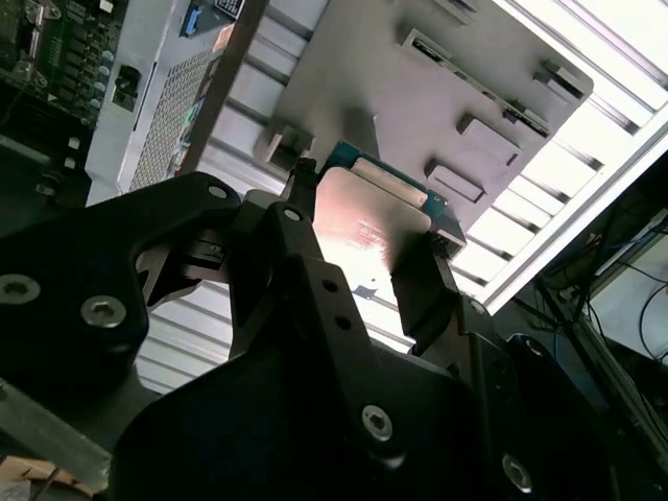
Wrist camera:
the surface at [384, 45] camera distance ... 32 centimeters.
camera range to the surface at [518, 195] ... 40 centimeters.
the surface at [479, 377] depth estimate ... 8 centimeters.
